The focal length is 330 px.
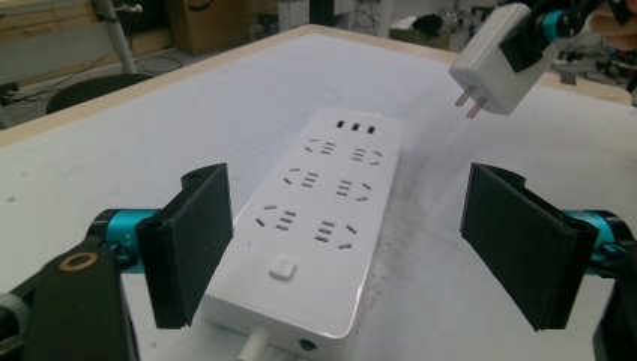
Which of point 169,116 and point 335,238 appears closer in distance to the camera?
point 335,238

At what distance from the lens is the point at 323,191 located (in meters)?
0.22

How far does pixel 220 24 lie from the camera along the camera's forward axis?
116.21 inches

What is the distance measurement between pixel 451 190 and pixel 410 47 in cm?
44.0

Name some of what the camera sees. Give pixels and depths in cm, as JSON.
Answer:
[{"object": "charger", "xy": [498, 63], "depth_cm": 19.5}]

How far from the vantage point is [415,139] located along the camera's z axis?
1.115 feet

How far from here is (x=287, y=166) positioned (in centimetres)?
24.3

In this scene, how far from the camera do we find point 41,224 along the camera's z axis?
232 mm

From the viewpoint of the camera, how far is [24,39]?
146.4cm

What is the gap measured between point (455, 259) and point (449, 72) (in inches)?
4.85

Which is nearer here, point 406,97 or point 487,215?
point 487,215

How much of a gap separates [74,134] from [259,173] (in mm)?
209

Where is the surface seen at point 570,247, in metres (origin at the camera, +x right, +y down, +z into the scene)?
(0.051, 0.014, 0.065)

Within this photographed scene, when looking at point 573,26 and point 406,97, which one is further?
point 406,97

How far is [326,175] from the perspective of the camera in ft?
0.77

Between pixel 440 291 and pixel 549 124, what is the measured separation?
296mm

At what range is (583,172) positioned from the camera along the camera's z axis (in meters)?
0.30

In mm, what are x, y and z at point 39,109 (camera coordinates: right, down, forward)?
(-1582, -400, 1837)
